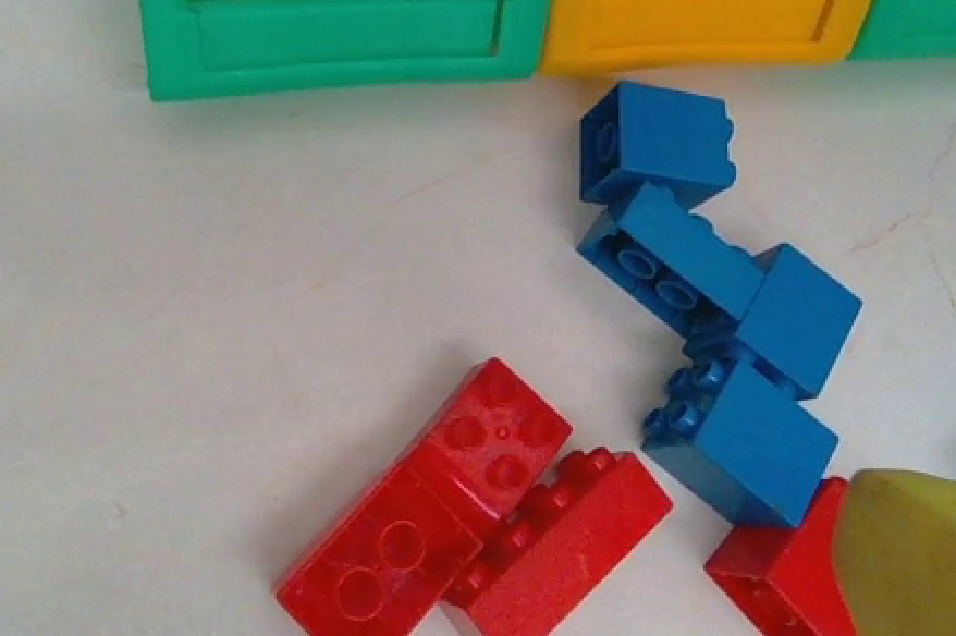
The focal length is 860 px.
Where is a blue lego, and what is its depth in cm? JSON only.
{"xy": [645, 133], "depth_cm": 27.2}
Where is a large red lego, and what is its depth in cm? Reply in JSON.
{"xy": [578, 526], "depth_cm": 22.7}
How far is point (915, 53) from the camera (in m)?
0.31
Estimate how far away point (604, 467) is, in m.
0.24
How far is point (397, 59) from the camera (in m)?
0.26
